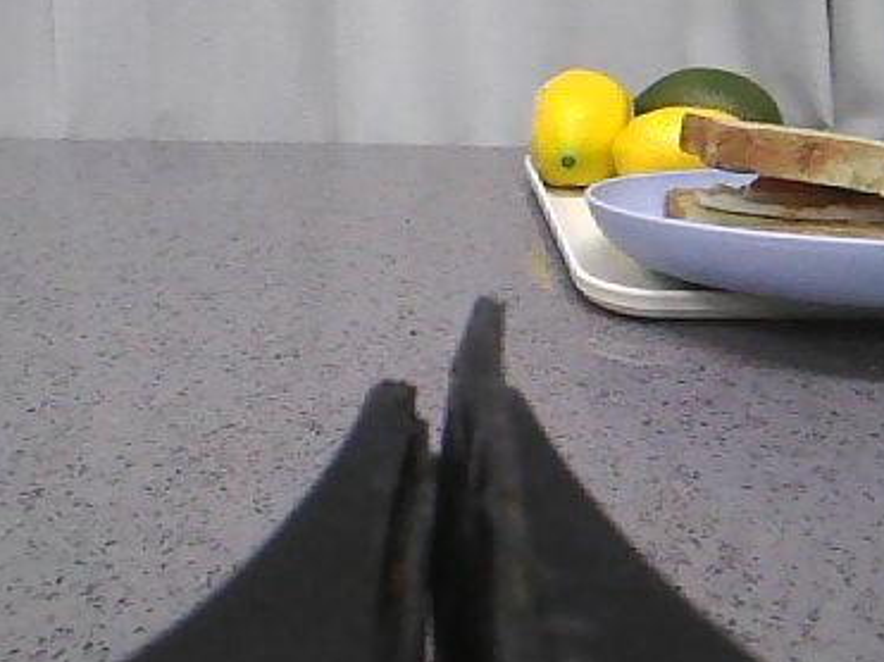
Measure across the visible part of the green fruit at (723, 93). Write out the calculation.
Physical size ≈ 7.3 cm
Edge pixels: (645, 88), (773, 97)
Apparent size = sqrt((773 - 645)^2 + (97 - 88)^2) = 128 px
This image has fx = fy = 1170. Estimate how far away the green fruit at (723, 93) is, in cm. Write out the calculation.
Distance = focal length * physical size / apparent size = 1170 * 7.3 / 128 = 66.7 cm
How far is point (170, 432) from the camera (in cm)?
38.1
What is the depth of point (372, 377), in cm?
42.6
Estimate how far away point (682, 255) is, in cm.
45.0
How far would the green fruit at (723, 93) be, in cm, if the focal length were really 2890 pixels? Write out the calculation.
Distance = focal length * physical size / apparent size = 2890 * 7.3 / 128 = 164.8 cm
